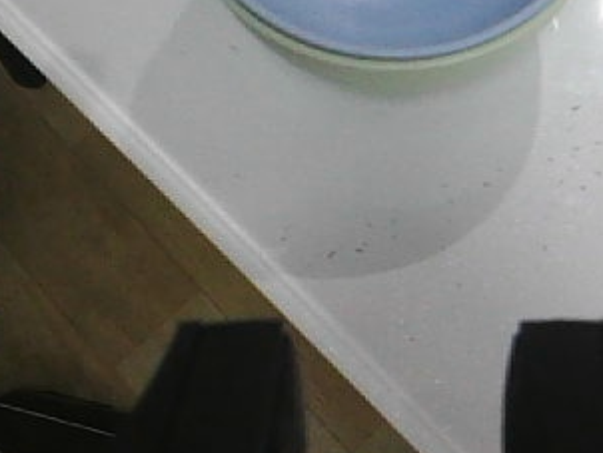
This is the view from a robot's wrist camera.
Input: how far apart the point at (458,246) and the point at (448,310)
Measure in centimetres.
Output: 2.2 cm.
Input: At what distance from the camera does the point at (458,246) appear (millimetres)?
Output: 322 mm.
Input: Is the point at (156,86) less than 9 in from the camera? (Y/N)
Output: N.
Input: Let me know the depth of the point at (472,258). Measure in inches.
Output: 12.6 in.
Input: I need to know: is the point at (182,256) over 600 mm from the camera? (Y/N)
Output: Y.
